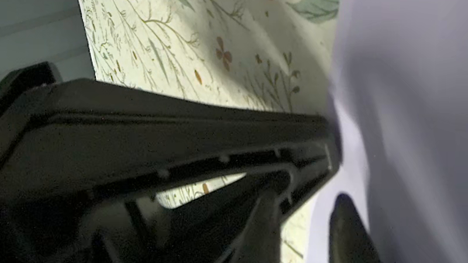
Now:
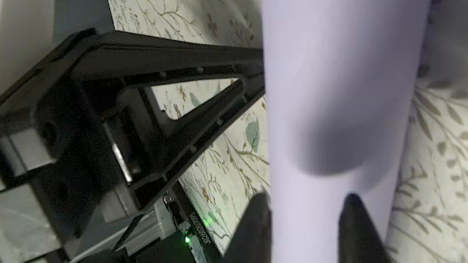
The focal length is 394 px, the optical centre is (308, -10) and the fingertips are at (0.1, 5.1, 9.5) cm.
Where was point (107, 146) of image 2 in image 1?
out of view
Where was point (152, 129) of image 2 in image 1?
[136, 237]
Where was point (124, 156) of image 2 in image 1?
out of view
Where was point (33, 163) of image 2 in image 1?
out of view
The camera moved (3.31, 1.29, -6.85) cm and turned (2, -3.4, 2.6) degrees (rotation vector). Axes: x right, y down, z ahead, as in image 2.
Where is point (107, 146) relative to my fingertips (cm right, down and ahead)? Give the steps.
Same point in image 1: out of view, so can't triangulate
Depth ≈ 15.0 cm
Right of the camera ≈ -7.7 cm
Down from the camera ≈ 5.6 cm
From the fingertips = (right, down, depth) − fingertips = (-7.7, 5.6, 15.0) − (0.1, 5.1, 9.5) = (-7.8, 0.5, 5.5) cm
Between the fingers? no
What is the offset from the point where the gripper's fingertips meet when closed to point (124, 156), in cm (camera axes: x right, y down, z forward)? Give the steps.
Same point in image 1: out of view, so can't triangulate
Depth ≈ 15.4 cm
Right of the camera ≈ -7.2 cm
Down from the camera ≈ 6.0 cm
From the fingertips = (right, down, depth) − fingertips = (-7.2, 6.0, 15.4) − (0.1, 5.1, 9.5) = (-7.3, 0.9, 5.9) cm
Between the fingers? no
